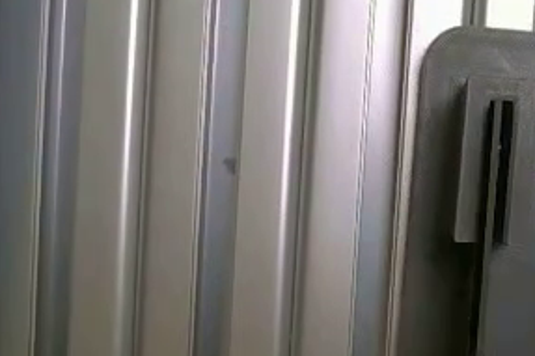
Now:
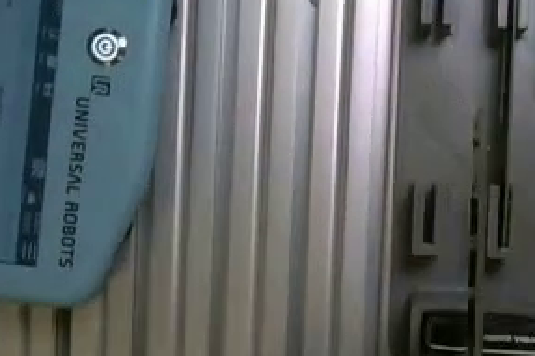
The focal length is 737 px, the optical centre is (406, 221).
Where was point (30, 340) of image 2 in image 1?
out of view
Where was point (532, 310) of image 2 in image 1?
out of view
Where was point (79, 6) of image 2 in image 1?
out of view
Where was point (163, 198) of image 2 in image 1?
out of view
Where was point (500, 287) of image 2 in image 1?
out of view
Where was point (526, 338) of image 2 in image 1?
out of view
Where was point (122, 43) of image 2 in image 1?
out of view
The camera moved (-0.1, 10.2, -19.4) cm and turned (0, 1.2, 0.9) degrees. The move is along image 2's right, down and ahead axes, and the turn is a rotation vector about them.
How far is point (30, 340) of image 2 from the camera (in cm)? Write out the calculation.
In image 1: out of view, so can't triangulate
Estimated depth ≈ 37.7 cm
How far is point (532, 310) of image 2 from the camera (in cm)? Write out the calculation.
In image 1: out of view, so can't triangulate
Estimated depth ≈ 37.6 cm
